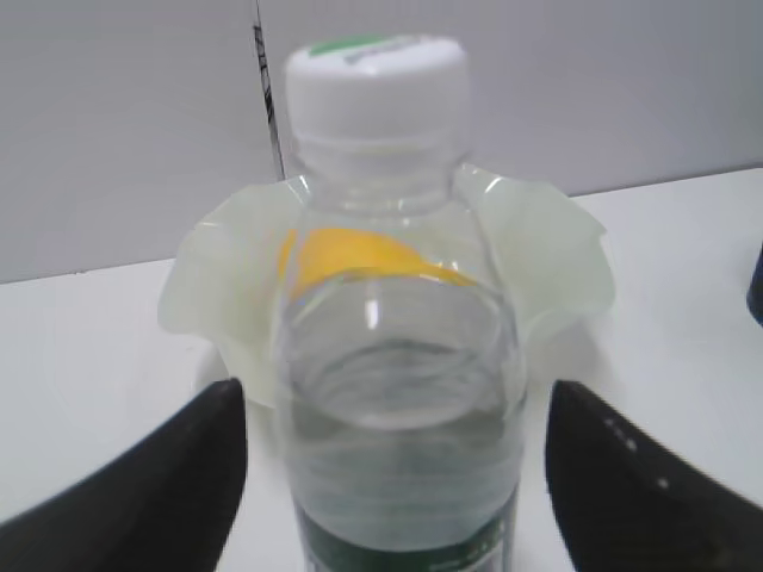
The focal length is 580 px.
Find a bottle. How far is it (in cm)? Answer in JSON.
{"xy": [374, 414], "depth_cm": 11.2}
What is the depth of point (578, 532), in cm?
10.2
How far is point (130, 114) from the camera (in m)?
0.344
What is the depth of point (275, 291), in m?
0.322
